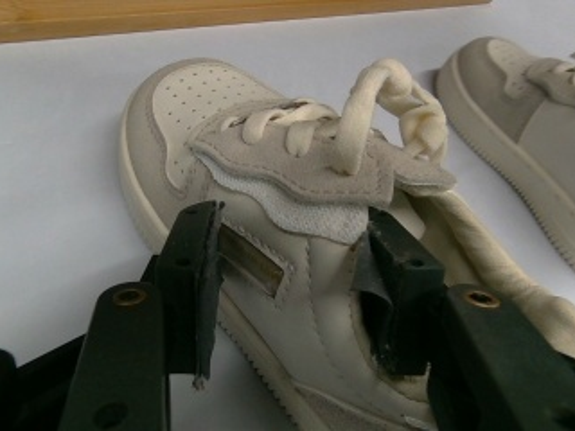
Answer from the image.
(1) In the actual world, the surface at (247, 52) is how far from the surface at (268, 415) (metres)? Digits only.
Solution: 0.185
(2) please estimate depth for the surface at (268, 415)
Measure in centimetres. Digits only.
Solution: 12.3
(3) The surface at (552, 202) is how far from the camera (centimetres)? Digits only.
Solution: 21.0
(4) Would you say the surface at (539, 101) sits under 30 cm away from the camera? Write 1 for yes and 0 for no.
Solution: 1
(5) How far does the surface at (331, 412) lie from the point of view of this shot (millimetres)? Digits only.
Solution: 88
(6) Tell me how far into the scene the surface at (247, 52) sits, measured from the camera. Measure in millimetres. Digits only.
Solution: 221
